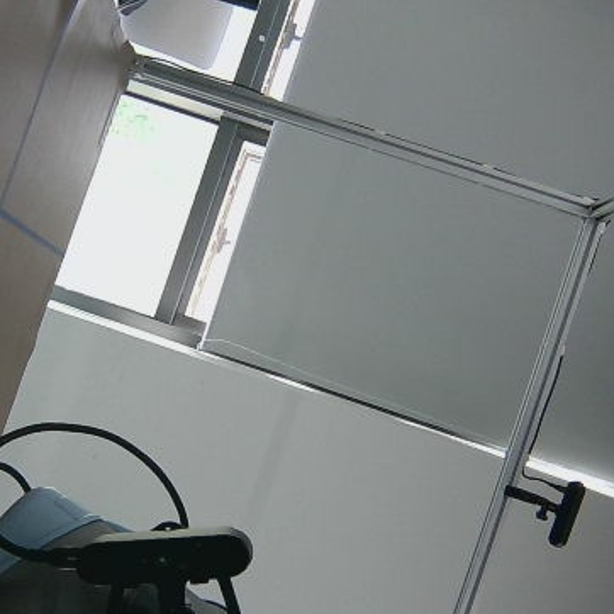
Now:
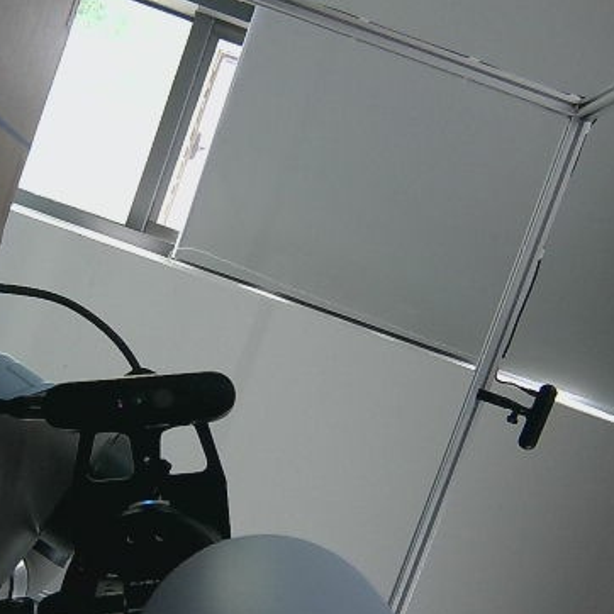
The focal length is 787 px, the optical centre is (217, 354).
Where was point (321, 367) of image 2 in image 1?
[349, 457]
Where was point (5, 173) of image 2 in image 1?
[40, 284]
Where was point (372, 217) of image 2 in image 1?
[395, 308]
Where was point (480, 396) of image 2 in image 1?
[508, 492]
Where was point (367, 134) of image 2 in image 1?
[388, 228]
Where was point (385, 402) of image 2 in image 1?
[415, 492]
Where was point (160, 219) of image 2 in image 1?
[188, 311]
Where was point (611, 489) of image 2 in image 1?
out of view
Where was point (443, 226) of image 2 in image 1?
[467, 315]
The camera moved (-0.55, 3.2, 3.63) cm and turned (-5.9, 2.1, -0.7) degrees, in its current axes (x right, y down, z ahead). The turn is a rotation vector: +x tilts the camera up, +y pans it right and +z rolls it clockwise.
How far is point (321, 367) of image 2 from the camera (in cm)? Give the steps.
Same point in image 1: (349, 457)
Lens distortion: small
Corrected for the turn = (349, 457) rotated by (5.9, -2.1, 0.7) degrees = (318, 376)
Parallax in y = 376 - 367 = 9 px, too small to triangulate
Depth by eye ≈ 255.5 cm
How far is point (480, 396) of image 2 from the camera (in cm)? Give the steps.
Same point in image 1: (508, 492)
Lens distortion: small
Corrected for the turn = (508, 492) rotated by (5.9, -2.1, 0.7) degrees = (471, 412)
Parallax in y = 412 - 396 = 16 px
Pixels from centre = 412 - 354 = 58 px
Depth = (focal length * move down - pixels from centre * move ahead) / parallax = (787 * 3.2 - 58 * 3.63) / 16 = (2518.4 - 210.54) / 16 = 2307.86 / 16 = 144.2 cm
